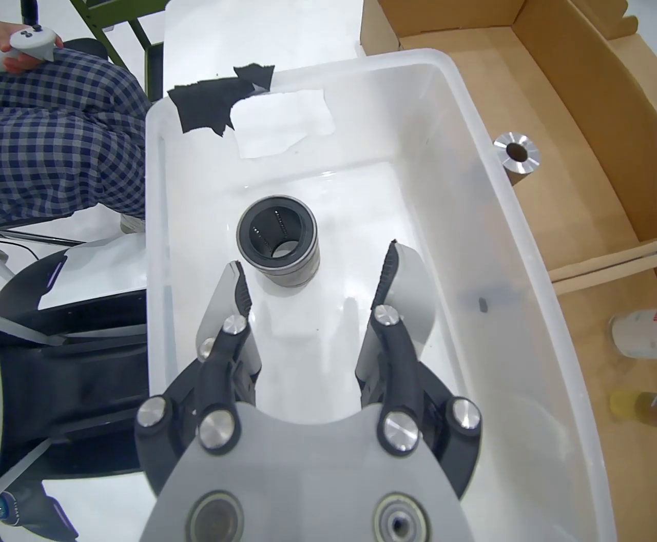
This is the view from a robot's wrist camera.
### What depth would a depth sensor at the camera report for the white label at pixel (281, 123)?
179 millimeters

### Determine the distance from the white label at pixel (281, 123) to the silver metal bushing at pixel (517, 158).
189 millimeters

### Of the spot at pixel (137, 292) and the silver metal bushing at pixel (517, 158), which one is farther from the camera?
The spot at pixel (137, 292)

